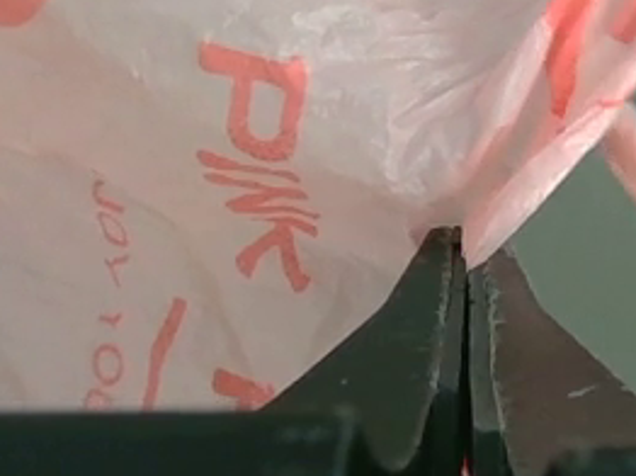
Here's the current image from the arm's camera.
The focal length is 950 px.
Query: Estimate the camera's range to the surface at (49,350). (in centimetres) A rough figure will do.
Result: 24
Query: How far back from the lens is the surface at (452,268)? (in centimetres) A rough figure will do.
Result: 13
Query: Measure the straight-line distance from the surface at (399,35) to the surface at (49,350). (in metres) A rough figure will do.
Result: 0.13
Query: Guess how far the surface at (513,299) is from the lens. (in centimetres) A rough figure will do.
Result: 12
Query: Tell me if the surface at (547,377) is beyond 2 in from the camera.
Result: yes
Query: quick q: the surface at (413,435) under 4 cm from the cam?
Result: no
